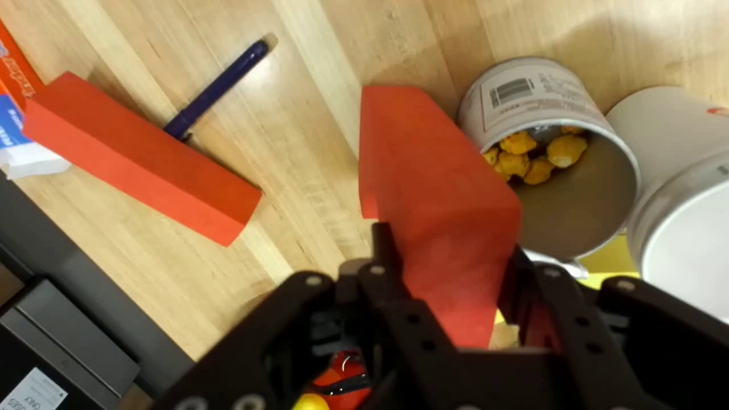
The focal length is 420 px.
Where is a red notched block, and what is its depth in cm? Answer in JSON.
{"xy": [80, 124], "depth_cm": 25.9}
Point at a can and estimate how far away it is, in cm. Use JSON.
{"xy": [527, 95], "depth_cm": 20.0}
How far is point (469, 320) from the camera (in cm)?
15.0
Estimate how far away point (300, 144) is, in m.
0.294
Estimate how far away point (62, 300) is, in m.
2.061
